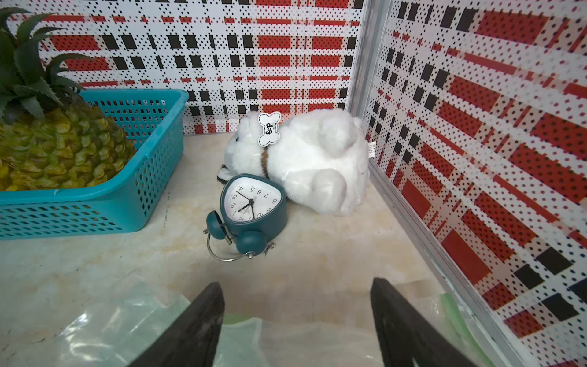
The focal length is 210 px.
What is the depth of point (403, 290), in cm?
24.7
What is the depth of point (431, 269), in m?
0.271
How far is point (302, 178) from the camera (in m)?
0.269
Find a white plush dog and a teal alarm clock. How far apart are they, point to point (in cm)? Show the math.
White plush dog: at (317, 159), depth ≈ 27.2 cm
Teal alarm clock: at (251, 203), depth ≈ 27.1 cm
Gap in the image plane ≈ 10.3 cm
Depth gap = 27.2 − 27.1 = 0.1 cm
Total distance = √(gap in the image plane² + depth gap²) = √(10.3² + 0.1²) = 10.3 cm
